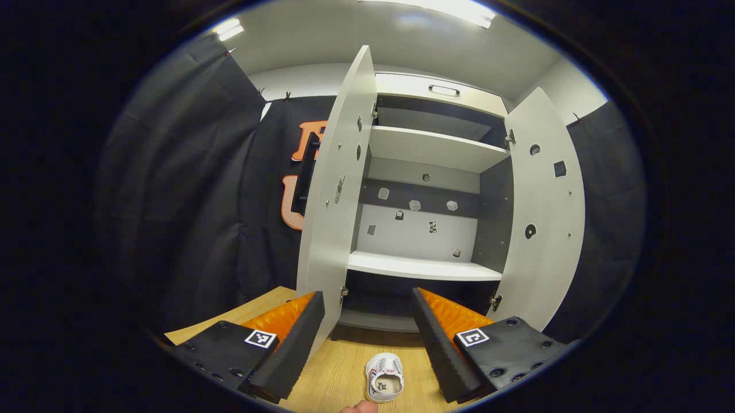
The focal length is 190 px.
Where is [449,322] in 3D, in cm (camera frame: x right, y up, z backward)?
(5.0, -7.7, -8.3)

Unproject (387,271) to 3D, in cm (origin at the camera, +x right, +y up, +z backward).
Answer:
(5.3, -17.8, -44.6)

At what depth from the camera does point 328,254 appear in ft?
0.944

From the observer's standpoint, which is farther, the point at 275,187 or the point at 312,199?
the point at 275,187

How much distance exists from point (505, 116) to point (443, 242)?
2.016 ft

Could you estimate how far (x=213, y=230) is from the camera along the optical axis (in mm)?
628

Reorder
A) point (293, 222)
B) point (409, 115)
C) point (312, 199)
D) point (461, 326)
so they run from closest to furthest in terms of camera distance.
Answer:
point (461, 326) → point (312, 199) → point (409, 115) → point (293, 222)

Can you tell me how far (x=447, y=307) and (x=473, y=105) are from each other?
0.645 m

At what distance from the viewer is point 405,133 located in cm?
48.4

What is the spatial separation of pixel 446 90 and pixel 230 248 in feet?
3.959

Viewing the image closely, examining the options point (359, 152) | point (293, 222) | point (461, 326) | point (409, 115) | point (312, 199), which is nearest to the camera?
point (461, 326)

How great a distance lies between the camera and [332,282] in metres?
0.334

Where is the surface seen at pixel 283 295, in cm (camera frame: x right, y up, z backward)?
(-43.8, -50.7, -79.8)

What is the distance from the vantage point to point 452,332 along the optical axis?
0.072 meters

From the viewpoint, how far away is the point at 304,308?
0.111m

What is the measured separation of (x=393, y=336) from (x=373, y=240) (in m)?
0.471

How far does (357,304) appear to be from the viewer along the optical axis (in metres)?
0.584

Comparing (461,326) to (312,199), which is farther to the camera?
(312,199)

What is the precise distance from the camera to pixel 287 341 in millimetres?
65

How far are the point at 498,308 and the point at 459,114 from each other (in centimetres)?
72.1

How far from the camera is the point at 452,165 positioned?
67.8 cm

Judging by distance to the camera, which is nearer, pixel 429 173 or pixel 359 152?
pixel 359 152

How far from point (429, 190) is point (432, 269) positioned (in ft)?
1.221
